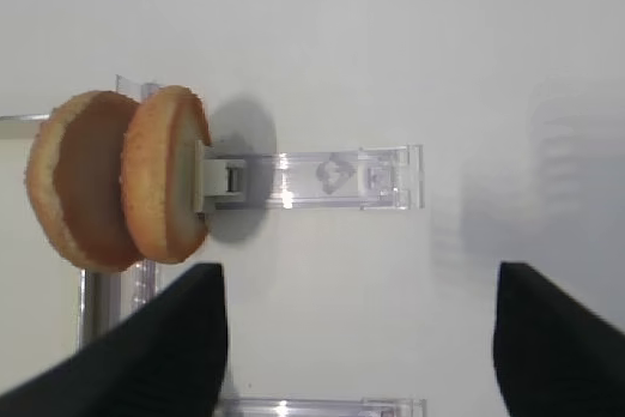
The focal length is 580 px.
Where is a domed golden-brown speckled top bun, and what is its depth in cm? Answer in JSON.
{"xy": [74, 161], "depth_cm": 27.3}
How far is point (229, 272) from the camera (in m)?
0.361
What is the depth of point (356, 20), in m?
0.358
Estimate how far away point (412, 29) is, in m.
0.353
